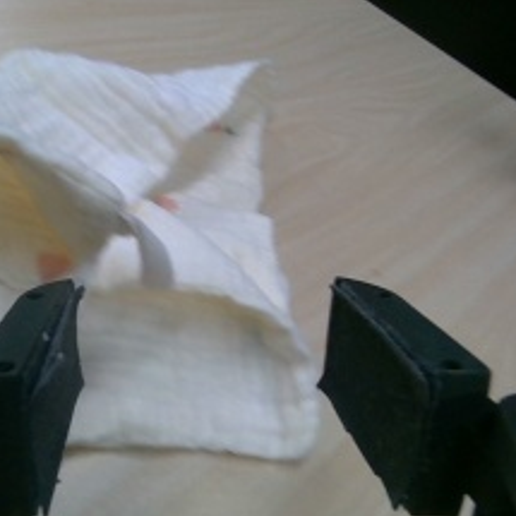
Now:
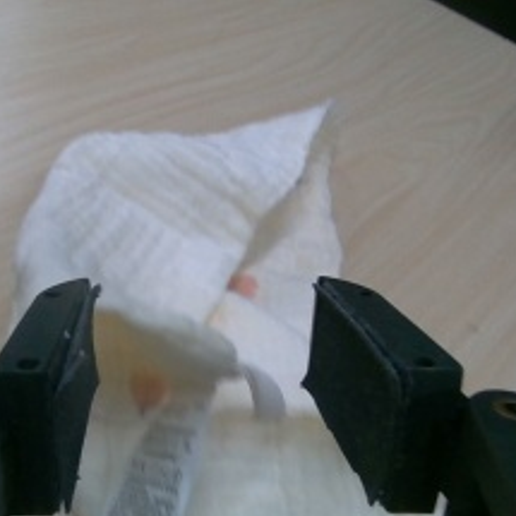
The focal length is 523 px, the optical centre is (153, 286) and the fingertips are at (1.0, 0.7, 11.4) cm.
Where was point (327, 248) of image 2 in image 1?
[250, 188]
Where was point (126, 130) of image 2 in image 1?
[67, 53]
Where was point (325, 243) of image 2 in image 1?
[248, 184]
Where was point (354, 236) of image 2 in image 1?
[279, 186]
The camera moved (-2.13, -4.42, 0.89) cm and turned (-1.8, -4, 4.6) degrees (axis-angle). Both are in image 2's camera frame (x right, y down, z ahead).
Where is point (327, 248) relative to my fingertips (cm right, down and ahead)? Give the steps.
In image 1: (250, 188)
Lens distortion: small
With the camera's turn undone = (250, 188) rotated by (1.8, 4, -4.6) degrees = (280, 160)
Parallax in y = 160 - 248 = -88 px
Pixels from centre = 160 - 286 = -126 px
Depth = (focal length · move down - pixels from centre · move ahead) / parallax = (523 · (-4.42) - (-126) · 0.89) / (-88) = (-2311.66 - (-112.14)) / (-88) = -2199.52 / (-88) = 25.0 cm
Right of the camera = (x - centre x) · depth / focal length = (327 - 153) · 25.0 / 523 = 8.3 cm
Down from the camera = (y - centre y) · depth / focal length = (248 - 286) · 25.0 / 523 = -1.8 cm
Offset = (right, down, depth) - fingertips = (8.3, -1.8, 25.0) - (1.0, 0.7, 11.4) = (7.3, -2.5, 13.6) cm
Between the fingers? no
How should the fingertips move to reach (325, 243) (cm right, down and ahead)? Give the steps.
In image 1: (248, 184)
Lens distortion: small
With the camera's turn undone = (248, 184) rotated by (1.8, 4, -4.6) degrees = (278, 156)
Parallax in y = 156 - 243 = -87 px
Pixels from centre = 156 - 286 = -130 px
Depth = (focal length · move down - pixels from centre · move ahead) / parallax = (523 · (-4.42) - (-130) · 0.89) / (-87) = (-2311.66 - (-115.7)) / (-87) = -2195.96 / (-87) = 25.2 cm
Right of the camera = (x - centre x) · depth / focal length = (325 - 153) · 25.2 / 523 = 8.3 cm
Down from the camera = (y - centre y) · depth / focal length = (243 - 286) · 25.2 / 523 = -2.1 cm
Offset = (right, down, depth) - fingertips = (8.3, -2.1, 25.2) - (1.0, 0.7, 11.4) = (7.3, -2.8, 13.8) cm
Between the fingers? no
